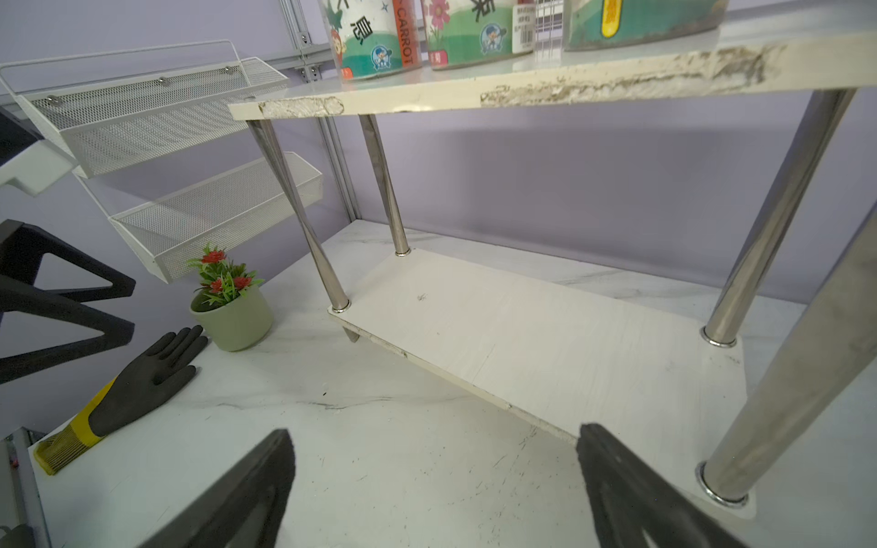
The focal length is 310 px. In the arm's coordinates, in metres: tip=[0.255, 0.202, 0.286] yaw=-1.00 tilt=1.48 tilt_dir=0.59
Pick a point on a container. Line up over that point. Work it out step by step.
Container: pixel (601, 23)
Where the gripper would land: below the picture
Offset right in the picture ≈ 0.104 m
Offset up in the picture ≈ 0.149 m
Picture right, in the arm's axes = (cos(yaw), sin(yaw)) = (cos(-1.00), sin(-1.00)) = (0.540, -0.841)
Picture up, in the arm's axes = (-sin(yaw), cos(yaw)) = (0.841, 0.540)
Move = offset right × picture right + offset up × picture up = 0.104 × (0.540, -0.841) + 0.149 × (0.841, 0.540) = (0.181, -0.007) m
New position = tip + move = (0.255, 0.202) + (0.181, -0.007) = (0.436, 0.195) m
Length of the move = √(0.181² + (-0.007)²) = 0.181 m
Lined up to begin with (within 0.02 m)? 0.181 ≥ 0.02, so no
